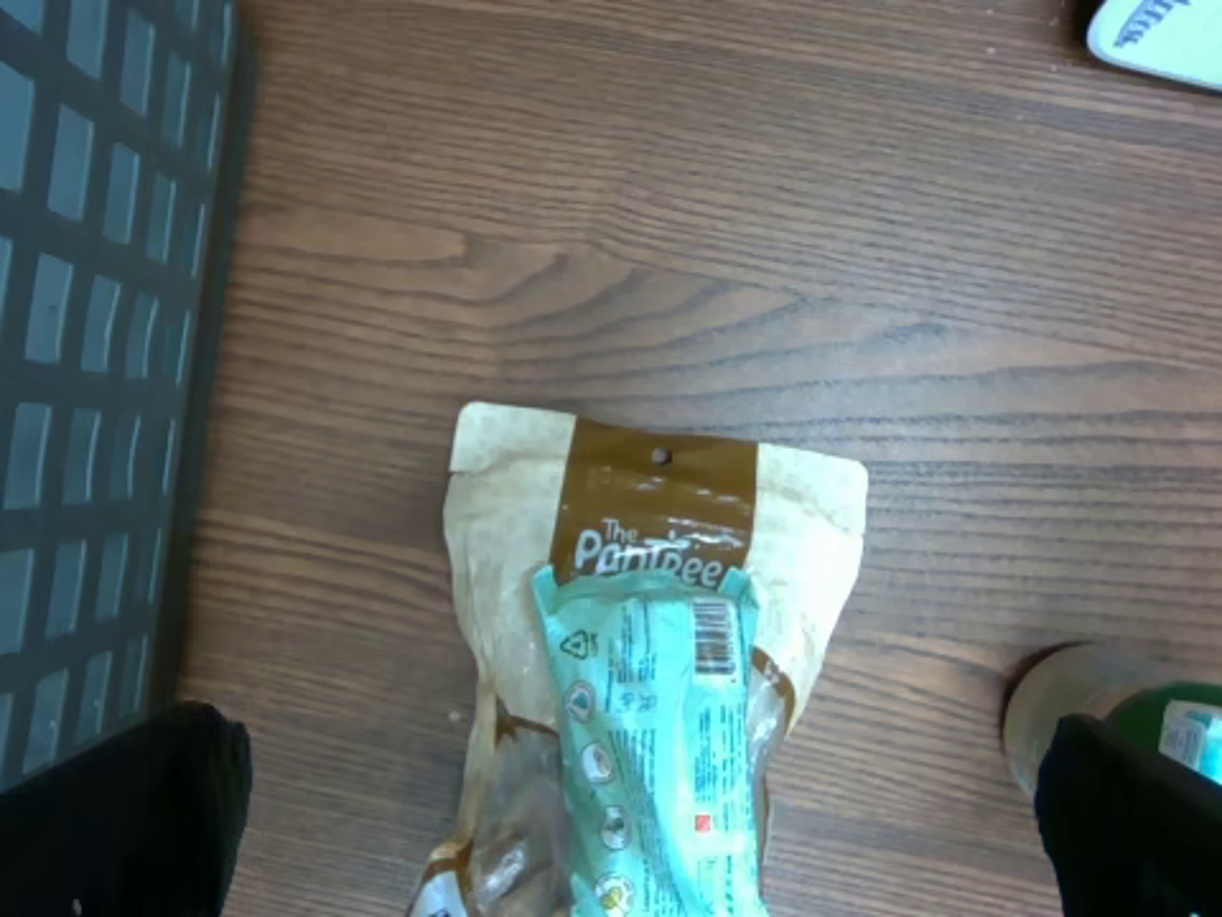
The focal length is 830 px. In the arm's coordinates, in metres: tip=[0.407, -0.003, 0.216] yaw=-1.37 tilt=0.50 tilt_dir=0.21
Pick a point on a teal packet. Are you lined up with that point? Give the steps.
Teal packet: at (650, 635)
Spot straight below the gripper: (635, 583)
Gap right in the picture ~ 0.005 m
Gap up in the picture ~ -0.015 m
Picture right, in the arm's axes = (cos(yaw), sin(yaw)) = (cos(-1.37), sin(-1.37)) = (0.199, -0.980)
Picture up, in the arm's axes = (-sin(yaw), cos(yaw)) = (0.980, 0.199)
Move = gap right * picture right + gap up * picture up = 0.005 * (0.199, -0.980) + (-0.015) * (0.980, 0.199) = (-0.014, -0.008) m
Target = tip + move = (0.407, -0.003) + (-0.014, -0.008) = (0.393, -0.011) m
Length of the move = sqrt((-0.014)**2 + (-0.008)**2) = 0.016 m
Lined up (within 0.02 m)? 0.016 < 0.02, so yes
